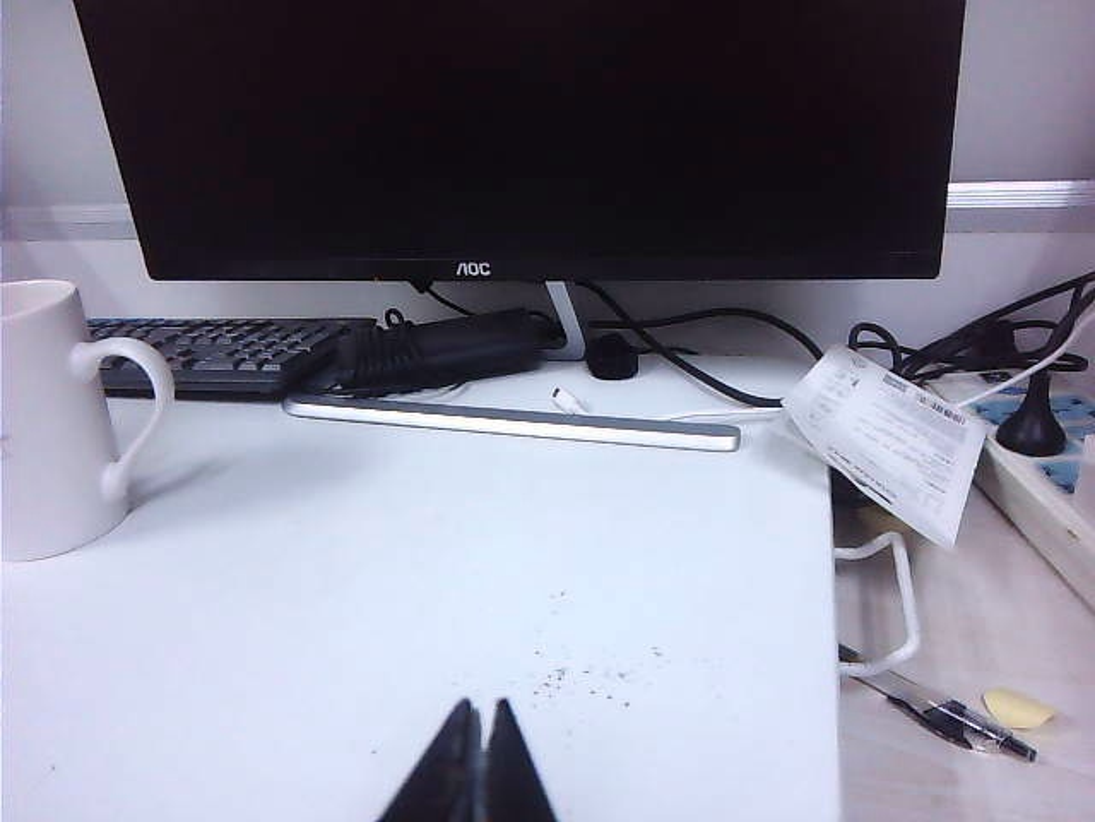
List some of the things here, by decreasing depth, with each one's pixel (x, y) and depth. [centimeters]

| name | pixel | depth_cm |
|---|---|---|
| black cable | [890, 343] | 58.4 |
| black keyboard | [207, 358] | 57.6 |
| black cable | [948, 348] | 57.2 |
| black power adapter | [401, 357] | 55.1 |
| black computer monitor | [254, 139] | 51.8 |
| white USB cable | [565, 401] | 51.5 |
| black cable | [1059, 331] | 51.5 |
| silver metal bar | [712, 437] | 45.1 |
| white paper sheet | [911, 451] | 43.4 |
| white plastic handle | [895, 542] | 39.3 |
| white mug | [64, 483] | 38.6 |
| white plastic handle | [86, 358] | 37.8 |
| yellow plastic piece | [1013, 709] | 34.0 |
| black pen | [947, 718] | 33.8 |

